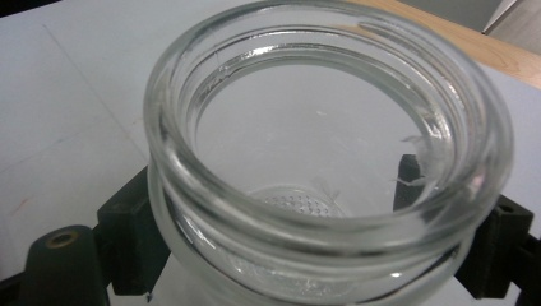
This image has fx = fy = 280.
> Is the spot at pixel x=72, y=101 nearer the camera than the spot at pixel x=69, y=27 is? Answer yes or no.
Yes
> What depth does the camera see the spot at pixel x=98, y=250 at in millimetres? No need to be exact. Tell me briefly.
Estimated at 61mm.
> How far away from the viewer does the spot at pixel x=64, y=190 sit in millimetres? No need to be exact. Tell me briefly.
191mm.
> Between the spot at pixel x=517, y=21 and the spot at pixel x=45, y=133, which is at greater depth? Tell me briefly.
The more distant is the spot at pixel x=517, y=21.
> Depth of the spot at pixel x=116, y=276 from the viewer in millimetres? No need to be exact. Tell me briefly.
66mm.
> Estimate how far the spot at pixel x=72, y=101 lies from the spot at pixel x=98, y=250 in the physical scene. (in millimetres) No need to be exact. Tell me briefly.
roughly 239mm
